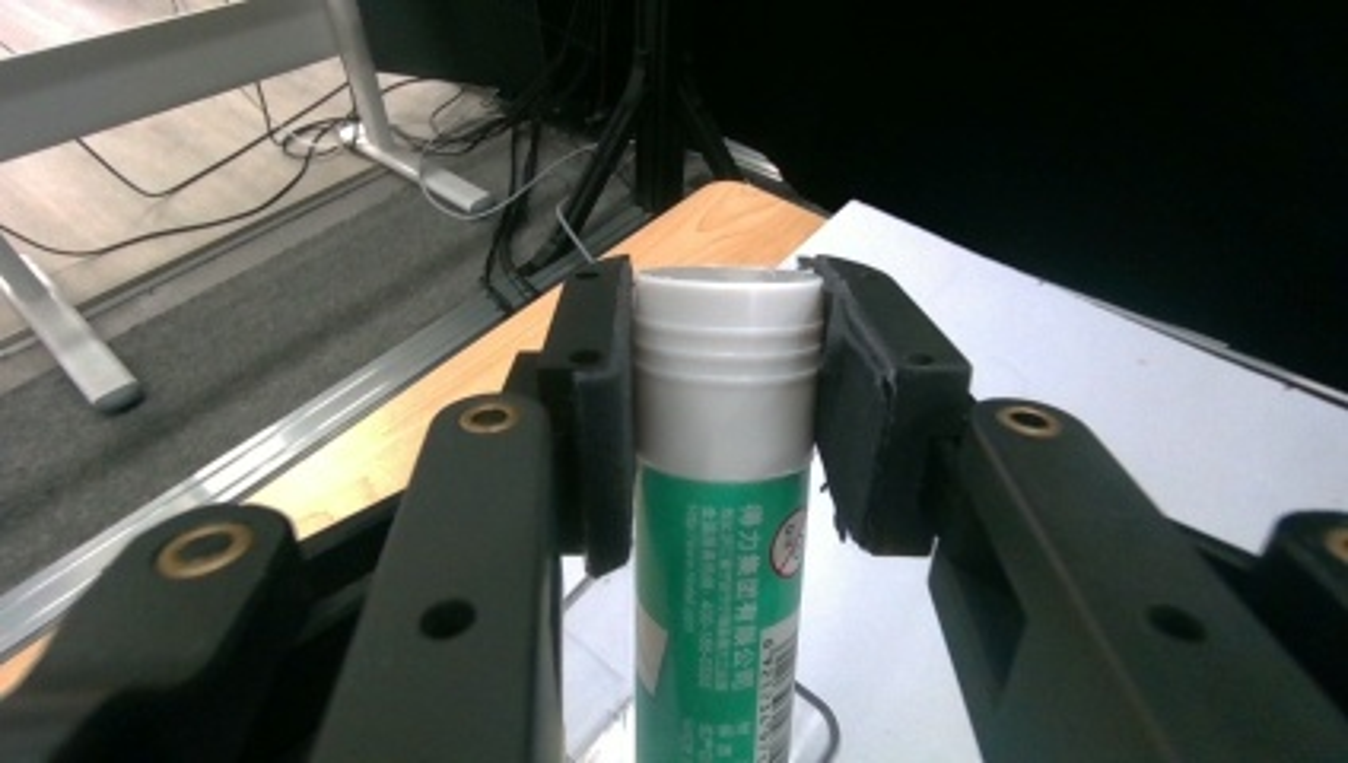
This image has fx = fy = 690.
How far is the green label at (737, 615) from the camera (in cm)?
10.4
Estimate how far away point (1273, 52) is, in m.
0.72
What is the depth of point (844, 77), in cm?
109.6
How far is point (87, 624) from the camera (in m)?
0.05
